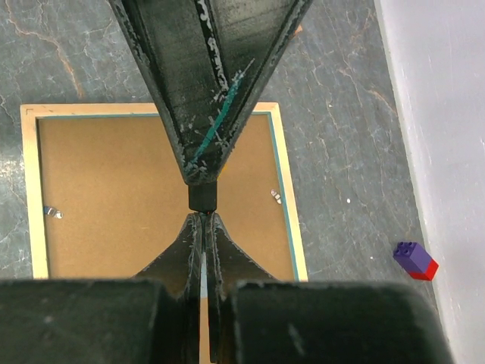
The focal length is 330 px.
For the purple-and-red block at (415, 260), the width is 1.7 inches.
The estimated depth of the purple-and-red block at (415, 260) from the camera is 20.1 inches.
